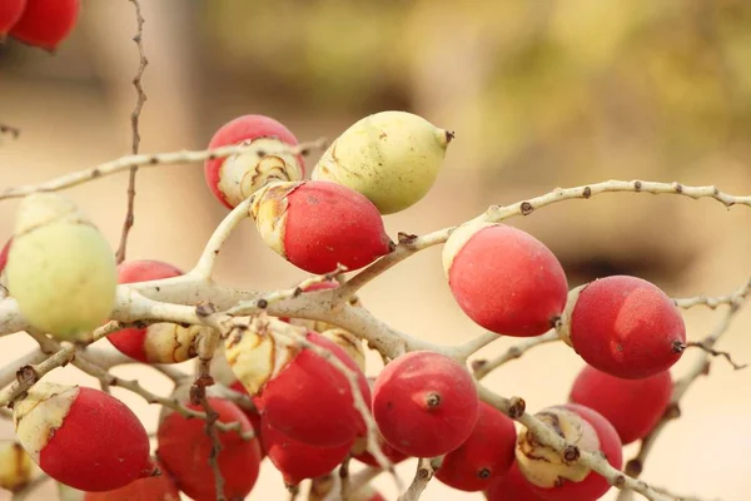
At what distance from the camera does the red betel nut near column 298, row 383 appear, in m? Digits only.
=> 0.410
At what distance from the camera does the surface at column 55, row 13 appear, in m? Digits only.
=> 0.525
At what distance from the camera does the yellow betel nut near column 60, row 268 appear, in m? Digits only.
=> 0.361
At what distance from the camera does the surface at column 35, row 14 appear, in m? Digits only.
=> 0.524
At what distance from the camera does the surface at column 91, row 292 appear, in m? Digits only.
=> 0.365
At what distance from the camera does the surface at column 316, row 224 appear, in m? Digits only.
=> 0.435
